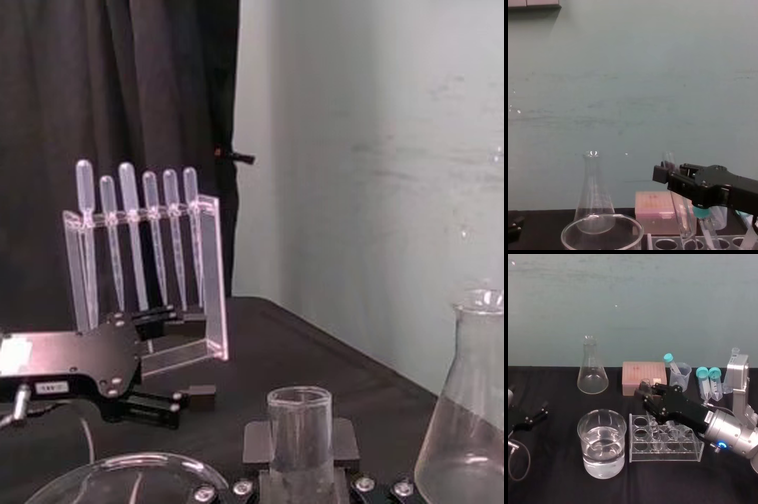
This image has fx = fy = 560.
Question: Depth of the spot at pixel (x=265, y=209) minus depth of the test tube at pixel (x=300, y=459)? Reply in plain English.
Answer: The spot at pixel (x=265, y=209) is farther from the camera than the test tube at pixel (x=300, y=459) by 1.246 meters.

Question: At what distance from the camera does the spot at pixel (x=261, y=199) appear? Reply in plain English.
Answer: The spot at pixel (x=261, y=199) sits 1.398 meters from the camera.

Question: Estimate the real-world distance between the spot at pixel (x=468, y=227) and the spot at pixel (x=88, y=480). Reply in plain English.
Answer: Going straight from the spot at pixel (x=468, y=227) to the spot at pixel (x=88, y=480) covers 0.682 meters.

Question: What's the depth to the spot at pixel (x=145, y=42)? Reply in plain English.
Answer: The camera sees the spot at pixel (x=145, y=42) at a depth of 0.872 meters.

Question: What's the 3D distance the test tube at pixel (x=300, y=459) to the spot at pixel (x=265, y=209)? Reply in plain English.
Answer: Measured in 3D, the distance from the test tube at pixel (x=300, y=459) to the spot at pixel (x=265, y=209) is 1.256 meters.

Question: what depth is the spot at pixel (x=468, y=227) at
Reply in plain English.
Answer: Relative to the camera, the spot at pixel (x=468, y=227) sits at a depth of 0.806 meters.

Question: Find the distance between the spot at pixel (x=285, y=52) and the spot at pixel (x=261, y=199). Reply in plain English.
Answer: As the crow flies, the spot at pixel (x=285, y=52) to the spot at pixel (x=261, y=199) is 0.371 meters.

Question: Based on this photo, what's the distance between the spot at pixel (x=68, y=450) and the spot at pixel (x=145, y=42)? Reply in plain English.
Answer: Taking depth into account, the spot at pixel (x=68, y=450) and the spot at pixel (x=145, y=42) are 0.629 meters apart.

